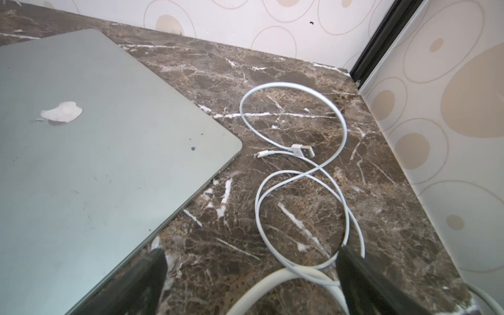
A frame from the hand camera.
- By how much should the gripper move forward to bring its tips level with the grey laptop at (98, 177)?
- Approx. 6.2 cm.
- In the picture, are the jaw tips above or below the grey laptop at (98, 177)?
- In the picture, the jaw tips are below the grey laptop at (98, 177).
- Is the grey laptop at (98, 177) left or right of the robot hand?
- My answer: left.
